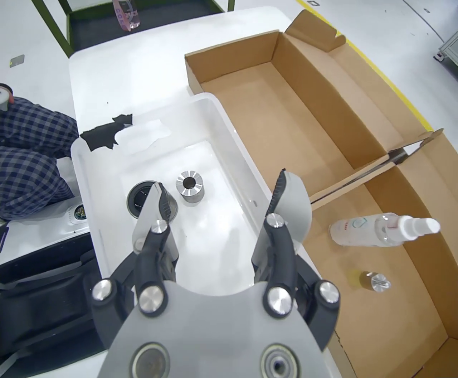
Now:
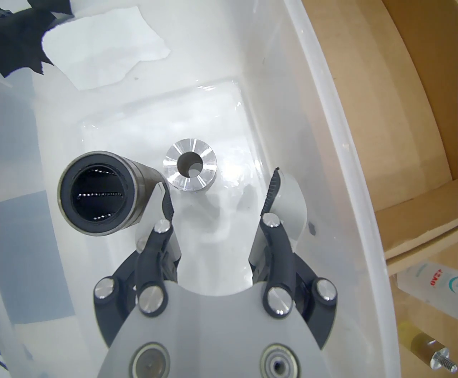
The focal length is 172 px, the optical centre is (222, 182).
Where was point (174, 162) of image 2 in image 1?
[181, 182]
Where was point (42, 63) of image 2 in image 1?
[113, 144]
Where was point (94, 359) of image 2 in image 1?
hidden
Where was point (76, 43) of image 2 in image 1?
[130, 134]
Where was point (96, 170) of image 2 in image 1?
[142, 192]
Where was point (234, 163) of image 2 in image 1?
[213, 183]
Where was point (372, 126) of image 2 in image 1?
[289, 150]
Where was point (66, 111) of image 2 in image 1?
[113, 168]
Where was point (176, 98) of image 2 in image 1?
[175, 154]
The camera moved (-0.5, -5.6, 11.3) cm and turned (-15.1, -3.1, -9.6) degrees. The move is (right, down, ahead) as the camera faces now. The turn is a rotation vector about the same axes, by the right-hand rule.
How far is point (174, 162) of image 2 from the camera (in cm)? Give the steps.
In image 1: (181, 182)
Lens distortion: small
Corrected for the turn = (181, 182) rotated by (15.1, 3.1, 9.6) degrees = (194, 130)
Disparity in y = 130 - 162 = -32 px
Pixels from centre = 130 - 182 = -52 px
Depth = (focal length * move down - pixels from centre * move ahead) / disparity = (172 * (-5.6) - (-52) * 11.3) / (-32) = (-963.2 - (-587.6)) / (-32) = -375.6 / (-32) = 11.7 cm
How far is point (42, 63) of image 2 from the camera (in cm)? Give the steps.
In image 1: (113, 144)
Lens distortion: too large to triangulate
Estimated depth ~ 9.9 cm
